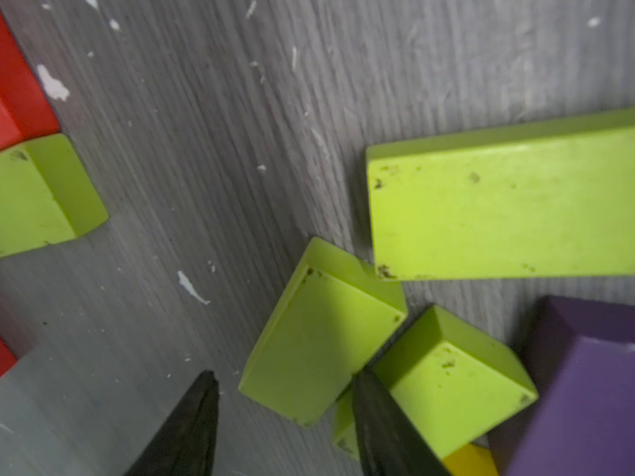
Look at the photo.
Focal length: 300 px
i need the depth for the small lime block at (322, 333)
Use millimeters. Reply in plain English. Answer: I'd say 90mm.
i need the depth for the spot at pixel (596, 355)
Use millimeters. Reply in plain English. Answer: I'd say 82mm.
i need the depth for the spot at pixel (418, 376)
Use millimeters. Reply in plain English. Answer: I'd say 93mm.
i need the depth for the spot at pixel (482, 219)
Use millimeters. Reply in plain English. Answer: I'd say 70mm.
